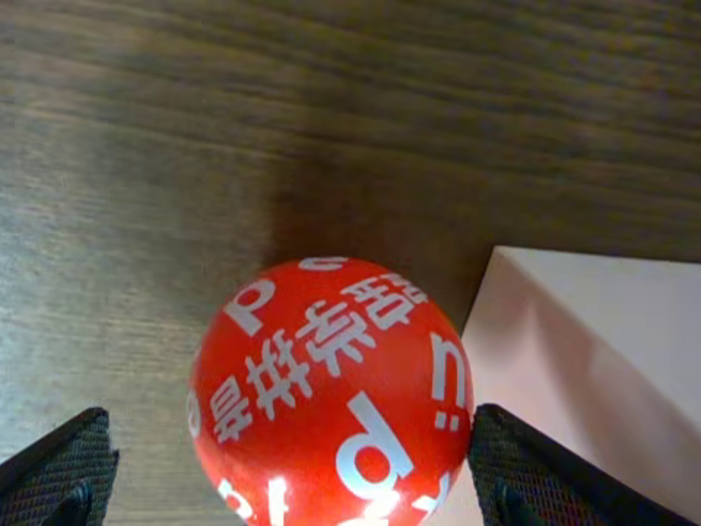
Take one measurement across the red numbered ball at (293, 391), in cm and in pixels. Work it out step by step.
Real span ≈ 5.5 cm
Endpoints: (190, 391), (470, 391)
Span in the image = 470 − 190 = 280 px
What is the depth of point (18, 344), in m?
0.135
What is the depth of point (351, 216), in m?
0.126
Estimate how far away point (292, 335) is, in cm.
8.8
